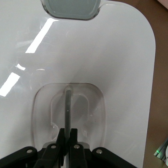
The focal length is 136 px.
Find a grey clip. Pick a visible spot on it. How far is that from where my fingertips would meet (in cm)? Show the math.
Where the fingertips would meet: at (68, 136), depth ≈ 16.4 cm
Grey clip: at (70, 8), depth ≈ 16.8 cm
Ahead = object depth − fingertip depth = 16.8 − 16.4 = 0.4 cm
Right of the fingertips ≈ 0.3 cm
Down from the fingertips ≈ -15.8 cm
Total distance = √(ahead² + right² + down²) = √(0.4² + 0.3² + (-15.8)²) = 15.8 cm
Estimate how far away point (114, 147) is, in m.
0.211
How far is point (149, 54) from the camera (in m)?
0.183
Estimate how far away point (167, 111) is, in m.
0.549
